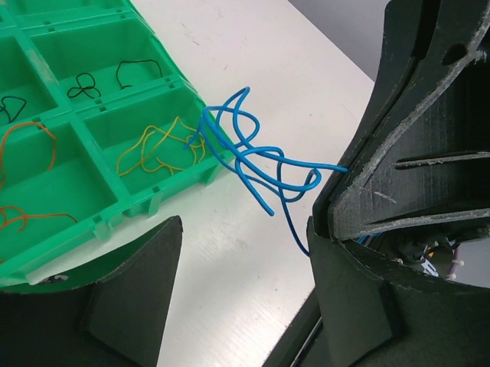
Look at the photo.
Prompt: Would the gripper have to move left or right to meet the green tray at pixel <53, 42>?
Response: Left.

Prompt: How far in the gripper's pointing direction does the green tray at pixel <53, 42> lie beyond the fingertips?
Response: 27.8 centimetres.

